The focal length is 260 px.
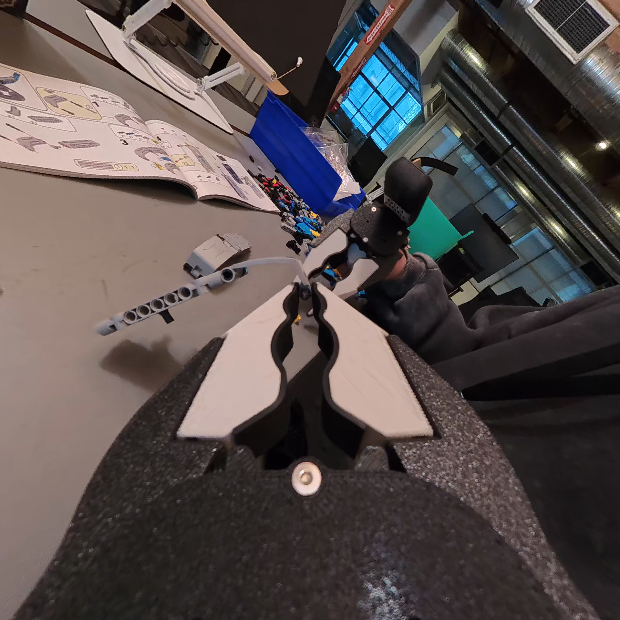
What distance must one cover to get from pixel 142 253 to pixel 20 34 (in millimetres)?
294

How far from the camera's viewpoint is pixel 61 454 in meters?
0.117

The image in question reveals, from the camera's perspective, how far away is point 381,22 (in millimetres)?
3448

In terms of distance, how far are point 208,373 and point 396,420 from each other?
2.18 inches

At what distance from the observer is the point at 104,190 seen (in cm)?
22.5

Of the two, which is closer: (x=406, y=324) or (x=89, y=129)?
(x=89, y=129)

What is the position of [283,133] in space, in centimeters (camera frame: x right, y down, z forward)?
(-6.1, -41.2, 60.6)

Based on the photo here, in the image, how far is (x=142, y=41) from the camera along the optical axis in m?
2.240

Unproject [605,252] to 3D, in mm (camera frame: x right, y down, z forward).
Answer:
(4867, -948, 4278)

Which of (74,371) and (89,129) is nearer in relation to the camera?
(74,371)

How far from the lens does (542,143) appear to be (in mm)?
4031

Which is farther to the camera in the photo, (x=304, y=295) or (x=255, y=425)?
(x=304, y=295)

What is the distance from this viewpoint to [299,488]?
0.051m

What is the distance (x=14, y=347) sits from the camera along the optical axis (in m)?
0.127

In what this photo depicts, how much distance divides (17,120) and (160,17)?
362.4 cm

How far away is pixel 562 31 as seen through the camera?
2335 mm

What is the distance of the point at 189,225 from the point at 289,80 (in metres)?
0.460

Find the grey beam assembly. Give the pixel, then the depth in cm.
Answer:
(174,298), 14.0 cm
